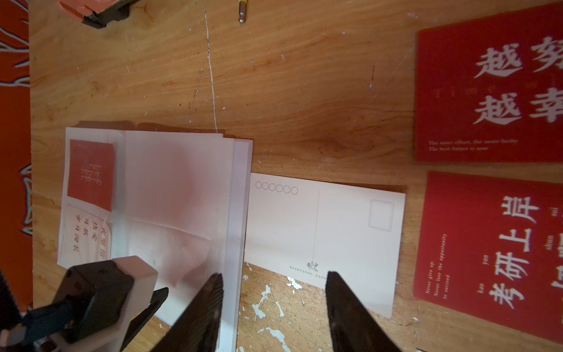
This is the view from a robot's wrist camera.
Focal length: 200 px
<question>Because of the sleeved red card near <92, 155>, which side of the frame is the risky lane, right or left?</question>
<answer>left</answer>
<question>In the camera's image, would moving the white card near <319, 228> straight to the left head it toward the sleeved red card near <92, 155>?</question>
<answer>yes</answer>
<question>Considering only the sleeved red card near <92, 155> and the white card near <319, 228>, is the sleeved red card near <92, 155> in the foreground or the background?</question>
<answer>the background</answer>
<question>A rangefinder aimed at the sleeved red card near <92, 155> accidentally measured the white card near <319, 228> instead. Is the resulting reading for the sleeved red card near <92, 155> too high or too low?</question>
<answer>too low</answer>
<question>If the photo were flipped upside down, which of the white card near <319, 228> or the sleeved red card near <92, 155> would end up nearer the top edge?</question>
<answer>the white card</answer>
